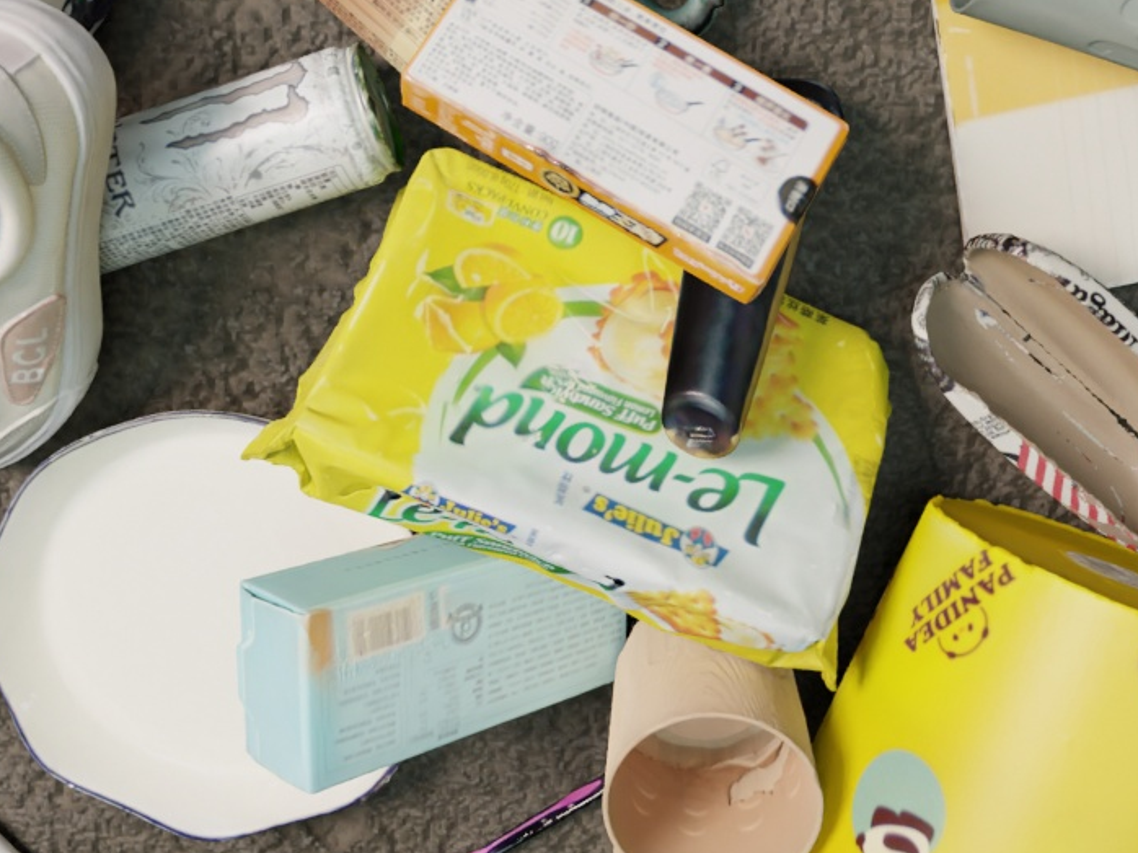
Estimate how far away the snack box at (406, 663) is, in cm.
62.5
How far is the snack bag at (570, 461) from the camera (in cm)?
61.0
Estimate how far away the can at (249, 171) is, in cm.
61.8
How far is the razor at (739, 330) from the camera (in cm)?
59.7
